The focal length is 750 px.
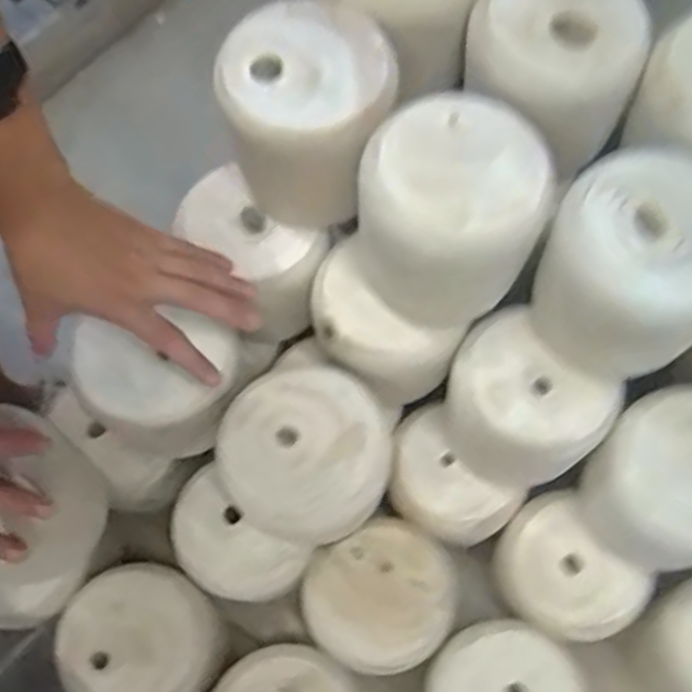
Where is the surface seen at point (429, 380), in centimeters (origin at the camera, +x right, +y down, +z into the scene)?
(7.4, 3.1, 66.2)

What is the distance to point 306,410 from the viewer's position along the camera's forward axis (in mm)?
597

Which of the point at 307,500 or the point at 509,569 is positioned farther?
the point at 509,569

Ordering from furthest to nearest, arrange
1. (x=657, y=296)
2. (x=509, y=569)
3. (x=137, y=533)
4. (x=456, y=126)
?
(x=137, y=533) → (x=509, y=569) → (x=456, y=126) → (x=657, y=296)

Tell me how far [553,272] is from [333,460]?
8.53 inches

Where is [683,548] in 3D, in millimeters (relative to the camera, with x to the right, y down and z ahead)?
(255, 153, 551)

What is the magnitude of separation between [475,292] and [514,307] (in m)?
0.081

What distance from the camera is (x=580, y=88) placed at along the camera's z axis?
57.9 cm

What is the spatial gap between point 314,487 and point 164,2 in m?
0.952

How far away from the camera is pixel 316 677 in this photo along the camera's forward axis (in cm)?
63.4

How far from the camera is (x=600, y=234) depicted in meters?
0.511

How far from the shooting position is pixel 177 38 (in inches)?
49.02

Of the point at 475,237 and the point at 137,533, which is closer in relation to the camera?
the point at 475,237

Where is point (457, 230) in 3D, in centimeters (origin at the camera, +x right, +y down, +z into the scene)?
(7.4, -7.6, 50.3)

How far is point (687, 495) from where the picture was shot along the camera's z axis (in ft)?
1.826

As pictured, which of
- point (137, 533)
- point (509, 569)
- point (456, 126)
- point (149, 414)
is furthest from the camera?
point (137, 533)

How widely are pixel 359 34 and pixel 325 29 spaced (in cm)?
2.5

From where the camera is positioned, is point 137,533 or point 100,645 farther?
point 137,533

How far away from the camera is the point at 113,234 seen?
1.788ft

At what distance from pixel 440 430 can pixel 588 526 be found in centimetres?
15.9

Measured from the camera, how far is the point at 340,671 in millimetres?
646

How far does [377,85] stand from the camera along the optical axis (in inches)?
22.40

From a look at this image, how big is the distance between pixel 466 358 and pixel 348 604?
0.242m
